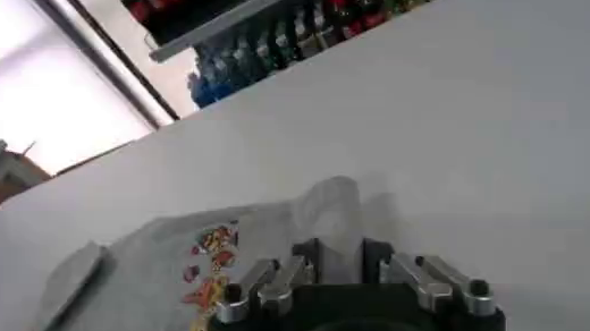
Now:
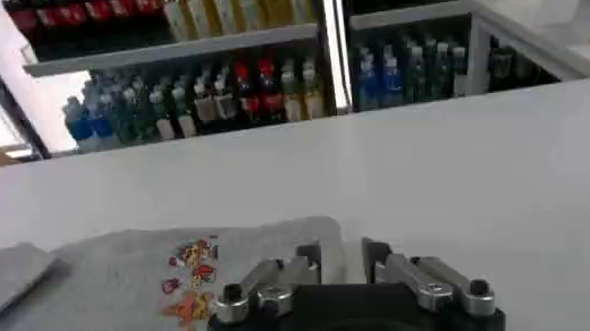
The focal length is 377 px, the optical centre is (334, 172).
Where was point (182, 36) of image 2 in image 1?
out of view
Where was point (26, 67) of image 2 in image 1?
[152, 55]
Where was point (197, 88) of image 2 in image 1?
[298, 30]
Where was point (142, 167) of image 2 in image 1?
[327, 70]
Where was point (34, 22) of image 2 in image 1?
[148, 9]
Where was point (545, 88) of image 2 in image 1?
out of view
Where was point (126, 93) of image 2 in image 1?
[235, 55]
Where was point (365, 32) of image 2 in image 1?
out of view
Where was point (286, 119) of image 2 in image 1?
hidden
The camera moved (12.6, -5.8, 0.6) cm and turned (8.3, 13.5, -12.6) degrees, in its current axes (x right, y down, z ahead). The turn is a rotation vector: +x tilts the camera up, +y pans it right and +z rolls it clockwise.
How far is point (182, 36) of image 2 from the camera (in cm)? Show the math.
In image 1: out of view, so can't triangulate
Estimated depth ≈ 110.5 cm
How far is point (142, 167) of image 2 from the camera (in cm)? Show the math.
In image 1: (327, 70)
Lens distortion: small
With the camera's turn undone = (327, 70) rotated by (-8.3, -13.5, 12.6) degrees = (255, 116)
Parallax in x = 255 - 142 = 113 px
Pixels from centre = 255 - 334 = -79 px
Depth = (focal length × move right - pixels from centre × move ahead) / parallax = (377 × 12.6 - (-79) × 0.6) / 113 = (4750.2 - (-47.4)) / 113 = 4797.6 / 113 = 42.5 cm
